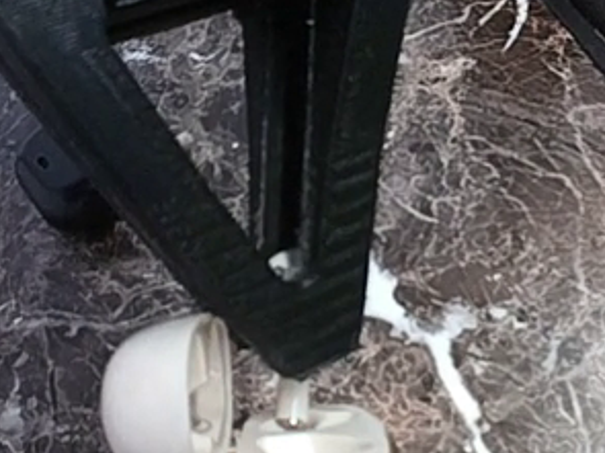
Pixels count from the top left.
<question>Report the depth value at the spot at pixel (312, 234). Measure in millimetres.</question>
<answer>105</answer>
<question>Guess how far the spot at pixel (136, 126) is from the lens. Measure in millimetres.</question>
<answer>88</answer>
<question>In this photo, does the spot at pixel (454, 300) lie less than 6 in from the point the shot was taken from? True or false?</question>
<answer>False</answer>
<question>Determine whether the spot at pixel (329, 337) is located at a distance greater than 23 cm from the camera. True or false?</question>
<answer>False</answer>
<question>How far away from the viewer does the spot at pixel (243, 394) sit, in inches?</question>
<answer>8.3</answer>
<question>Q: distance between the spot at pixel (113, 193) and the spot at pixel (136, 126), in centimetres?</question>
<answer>1.1</answer>
